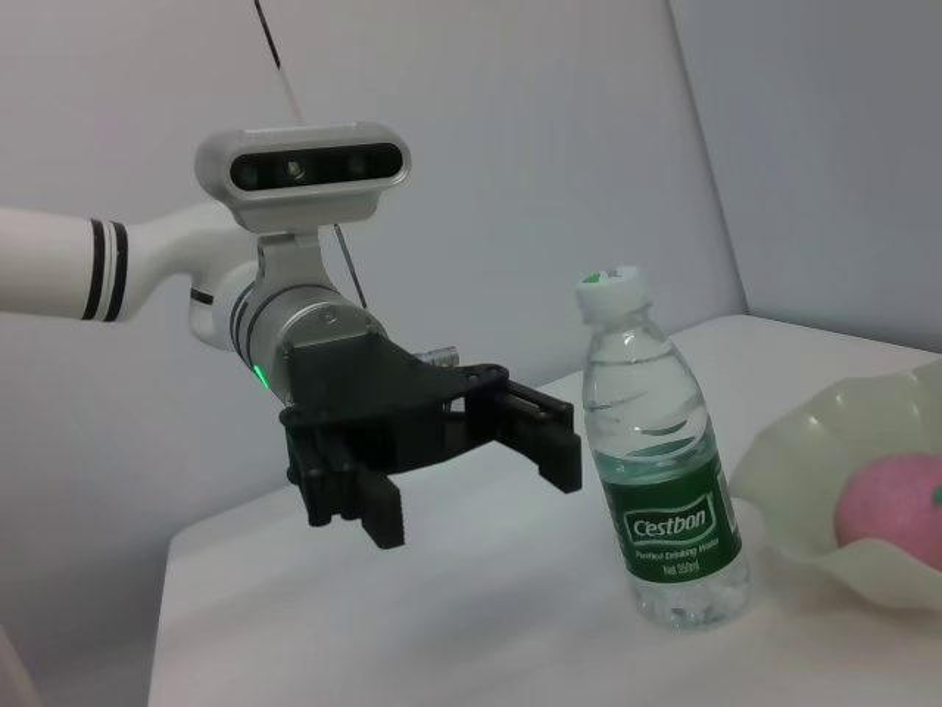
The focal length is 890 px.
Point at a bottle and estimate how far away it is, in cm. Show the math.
Location: (649, 427)
Edges: (603, 273), (705, 625)
Apparent size = sqrt((705 - 603)^2 + (625 - 273)^2) = 366 px
Physical size ≈ 17.7 cm
Depth = focal length * physical size / apparent size = 890 * 17.7 / 366 = 43.0 cm
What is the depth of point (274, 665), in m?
0.530
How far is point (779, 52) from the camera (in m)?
0.744
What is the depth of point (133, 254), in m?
0.483
